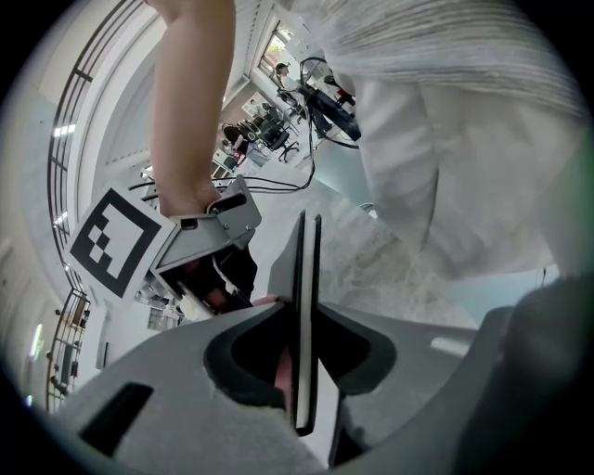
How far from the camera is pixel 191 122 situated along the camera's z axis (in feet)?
0.28

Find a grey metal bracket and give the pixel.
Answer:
[223, 211]
